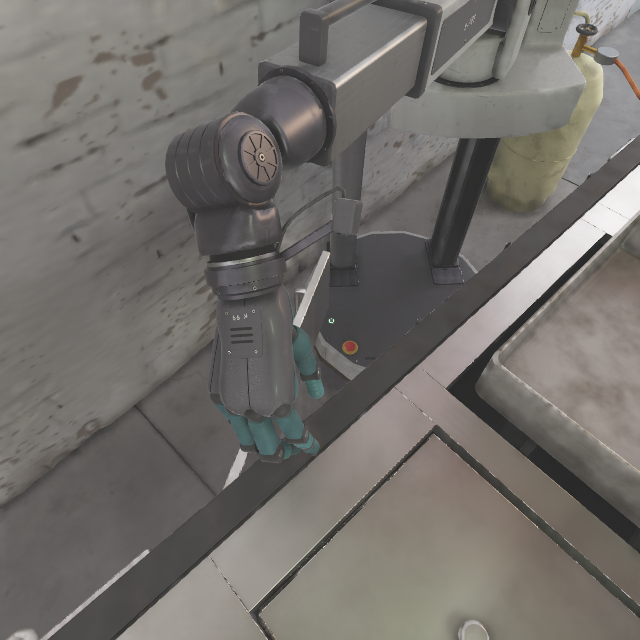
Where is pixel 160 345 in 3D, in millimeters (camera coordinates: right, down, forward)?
(-510, 81, 1487)

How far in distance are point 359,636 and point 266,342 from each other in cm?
26.4

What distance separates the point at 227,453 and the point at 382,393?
1.083 meters

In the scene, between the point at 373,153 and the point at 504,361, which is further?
the point at 373,153

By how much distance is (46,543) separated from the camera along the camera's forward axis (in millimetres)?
1324

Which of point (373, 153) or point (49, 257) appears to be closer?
point (49, 257)

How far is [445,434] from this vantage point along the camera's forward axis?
1.611ft

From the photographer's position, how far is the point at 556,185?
2031 mm

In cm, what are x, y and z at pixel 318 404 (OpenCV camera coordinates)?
(-0.5, 28.5, 157.1)

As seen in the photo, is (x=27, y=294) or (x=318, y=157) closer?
(x=318, y=157)

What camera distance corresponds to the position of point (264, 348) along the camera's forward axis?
1.165 ft

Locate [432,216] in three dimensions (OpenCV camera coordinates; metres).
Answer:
(0.507, -0.466, 2.095)

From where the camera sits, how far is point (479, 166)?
4.094ft

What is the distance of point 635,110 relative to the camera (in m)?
2.586

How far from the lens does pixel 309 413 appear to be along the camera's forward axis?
155.2cm

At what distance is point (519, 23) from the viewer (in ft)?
2.410

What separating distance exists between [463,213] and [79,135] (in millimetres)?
1016

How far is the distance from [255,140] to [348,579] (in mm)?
377

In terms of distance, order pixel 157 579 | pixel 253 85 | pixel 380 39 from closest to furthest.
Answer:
pixel 157 579
pixel 380 39
pixel 253 85

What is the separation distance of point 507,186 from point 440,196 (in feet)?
0.961

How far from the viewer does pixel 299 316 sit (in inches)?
29.73

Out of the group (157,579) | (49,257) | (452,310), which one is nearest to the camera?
(157,579)

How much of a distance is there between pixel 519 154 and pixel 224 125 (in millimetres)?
1887
